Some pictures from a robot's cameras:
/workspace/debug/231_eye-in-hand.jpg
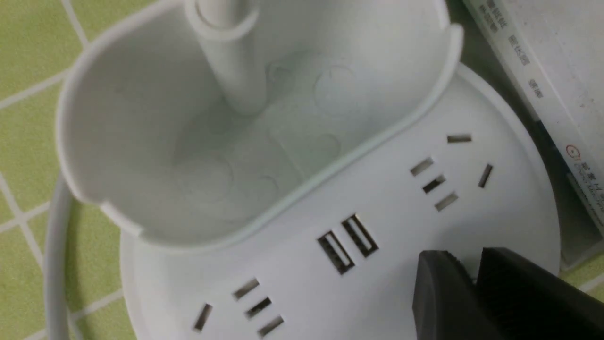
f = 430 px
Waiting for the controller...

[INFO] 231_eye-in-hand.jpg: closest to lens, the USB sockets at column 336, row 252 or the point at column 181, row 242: point at column 181, row 242
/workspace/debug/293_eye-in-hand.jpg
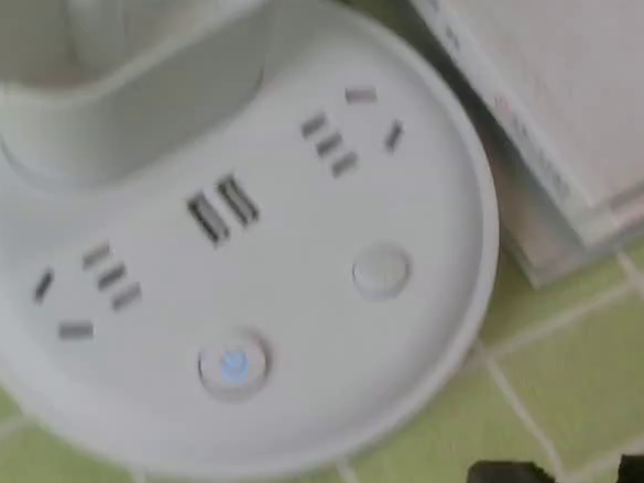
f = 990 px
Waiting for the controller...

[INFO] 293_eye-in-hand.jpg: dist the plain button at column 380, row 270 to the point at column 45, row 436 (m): 0.093
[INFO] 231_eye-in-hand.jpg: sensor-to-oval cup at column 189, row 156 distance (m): 0.125
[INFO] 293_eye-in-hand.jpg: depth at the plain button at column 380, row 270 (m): 0.237
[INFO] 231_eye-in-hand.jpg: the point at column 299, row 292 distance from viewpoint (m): 0.122
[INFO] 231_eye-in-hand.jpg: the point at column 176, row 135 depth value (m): 0.119
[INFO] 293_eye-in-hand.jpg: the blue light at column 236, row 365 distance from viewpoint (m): 0.224
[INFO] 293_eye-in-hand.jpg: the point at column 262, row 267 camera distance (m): 0.234
